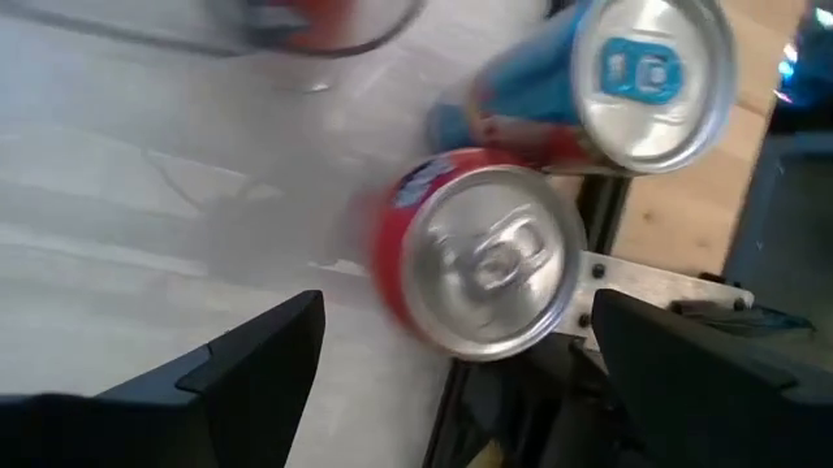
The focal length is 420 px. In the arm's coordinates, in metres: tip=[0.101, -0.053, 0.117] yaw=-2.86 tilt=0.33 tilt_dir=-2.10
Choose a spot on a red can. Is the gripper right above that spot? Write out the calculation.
Red can: at (482, 254)
Spot straight below the gripper: (443, 286)
Gap right in the image ≈ 0.011 m
Gap up in the image ≈ 0.010 m
Image right, in the arm's axes = (cos(yaw), sin(yaw)) = (cos(-2.86), sin(-2.86)) = (-0.961, -0.278)
Image up, in the arm's axes = (-sin(yaw), cos(yaw)) = (0.278, -0.961)
Move = gap right × image right + gap up × image up = 0.011 × (-0.961, -0.278) + 0.010 × (0.278, -0.961) = (-0.008, -0.013) m
Target = tip + move = (0.101, -0.053) + (-0.008, -0.013) = (0.093, -0.066) m
Length of the move = √((-0.008)² + (-0.013)²) = 0.015 m
Lined up (within 0.02 m)? 0.015 < 0.02, so yes
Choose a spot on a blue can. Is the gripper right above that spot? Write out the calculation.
Blue can: at (612, 85)
Spot straight below the gripper: (443, 286)
Gap right in the image ≈ 0.044 m
Gap up in the image ≈ 0.058 m
Image right, in the arm's axes = (cos(yaw), sin(yaw)) = (cos(-2.86), sin(-2.86)) = (-0.961, -0.278)
Image up, in the arm's axes = (-sin(yaw), cos(yaw)) = (0.278, -0.961)
Move = gap right × image right + gap up × image up = 0.044 × (-0.961, -0.278) + 0.058 × (0.278, -0.961) = (-0.026, -0.068) m
Target = tip + move = (0.101, -0.053) + (-0.026, -0.068) = (0.075, -0.121) m
Length of the move = √((-0.026)² + (-0.068)²) = 0.073 m
Lined up (within 0.02 m)? 0.073 ≥ 0.02, so no
